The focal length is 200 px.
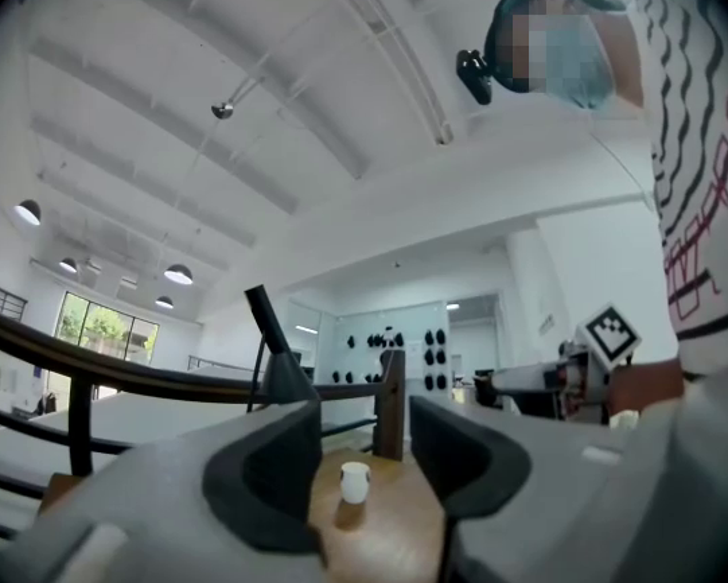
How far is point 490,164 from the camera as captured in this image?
172.7 cm

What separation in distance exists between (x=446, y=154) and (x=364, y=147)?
44.83 inches

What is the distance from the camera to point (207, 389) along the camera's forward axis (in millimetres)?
507

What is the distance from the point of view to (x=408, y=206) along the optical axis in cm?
215.5

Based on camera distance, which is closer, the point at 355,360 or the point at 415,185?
the point at 415,185

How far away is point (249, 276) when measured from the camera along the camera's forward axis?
388.2cm

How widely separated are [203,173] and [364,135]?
2.683 metres

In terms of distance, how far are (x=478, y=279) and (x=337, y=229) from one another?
2.792m

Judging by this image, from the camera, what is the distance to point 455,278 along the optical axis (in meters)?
3.856

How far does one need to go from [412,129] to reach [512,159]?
131.8 centimetres

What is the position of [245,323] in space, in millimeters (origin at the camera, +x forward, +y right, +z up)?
(3642, -2347, -627)

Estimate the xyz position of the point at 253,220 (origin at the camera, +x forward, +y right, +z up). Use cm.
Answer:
(374.1, -224.2, 148.0)

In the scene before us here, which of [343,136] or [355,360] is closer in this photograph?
[343,136]

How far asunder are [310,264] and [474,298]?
3.092m

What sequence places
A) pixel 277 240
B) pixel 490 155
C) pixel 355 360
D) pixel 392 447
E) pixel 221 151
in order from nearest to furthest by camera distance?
pixel 392 447 < pixel 490 155 < pixel 221 151 < pixel 277 240 < pixel 355 360

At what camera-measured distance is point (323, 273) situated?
8.530ft

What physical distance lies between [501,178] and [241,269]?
497.0cm

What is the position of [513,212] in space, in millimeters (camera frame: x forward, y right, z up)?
(1454, 1265, 686)

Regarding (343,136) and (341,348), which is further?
(341,348)

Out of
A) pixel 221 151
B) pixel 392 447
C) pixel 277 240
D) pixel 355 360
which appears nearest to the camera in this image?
pixel 392 447

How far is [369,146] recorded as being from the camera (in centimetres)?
253.8

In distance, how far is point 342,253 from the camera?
2.481m

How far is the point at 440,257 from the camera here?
4.123m
